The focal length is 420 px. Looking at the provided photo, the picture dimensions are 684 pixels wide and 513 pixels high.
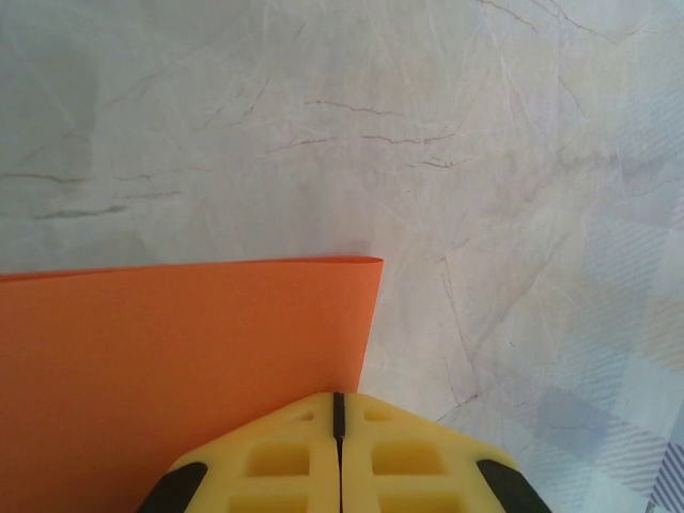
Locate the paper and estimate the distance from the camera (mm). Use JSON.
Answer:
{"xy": [182, 363], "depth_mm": 69}

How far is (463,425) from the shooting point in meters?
0.14

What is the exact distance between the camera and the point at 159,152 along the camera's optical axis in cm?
5.9

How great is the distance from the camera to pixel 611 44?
0.14 meters

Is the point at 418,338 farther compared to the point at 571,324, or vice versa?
the point at 571,324

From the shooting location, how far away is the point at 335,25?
7.2 centimetres

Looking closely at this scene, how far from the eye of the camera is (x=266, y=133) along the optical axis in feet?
0.22

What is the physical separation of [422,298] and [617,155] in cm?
12.1

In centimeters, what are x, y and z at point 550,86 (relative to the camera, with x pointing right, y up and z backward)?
(6.3, 5.0, -12.2)

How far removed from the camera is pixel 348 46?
7.4 cm

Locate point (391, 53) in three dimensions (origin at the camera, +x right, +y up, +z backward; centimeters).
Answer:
(1.1, 4.0, -8.1)

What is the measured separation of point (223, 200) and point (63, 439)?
0.139 ft

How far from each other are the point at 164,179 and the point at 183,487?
0.04 meters

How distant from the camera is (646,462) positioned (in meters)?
0.41

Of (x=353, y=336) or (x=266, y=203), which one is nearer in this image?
(x=266, y=203)

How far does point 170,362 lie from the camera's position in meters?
0.07

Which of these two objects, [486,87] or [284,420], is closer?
[284,420]
